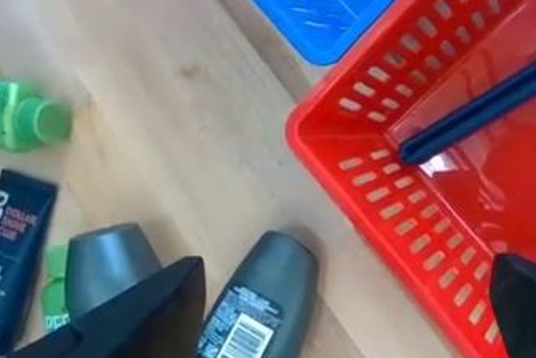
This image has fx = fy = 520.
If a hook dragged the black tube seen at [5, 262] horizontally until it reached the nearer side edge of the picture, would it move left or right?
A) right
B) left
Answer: B)
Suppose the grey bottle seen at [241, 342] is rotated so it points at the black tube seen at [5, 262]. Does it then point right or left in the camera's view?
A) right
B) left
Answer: B)
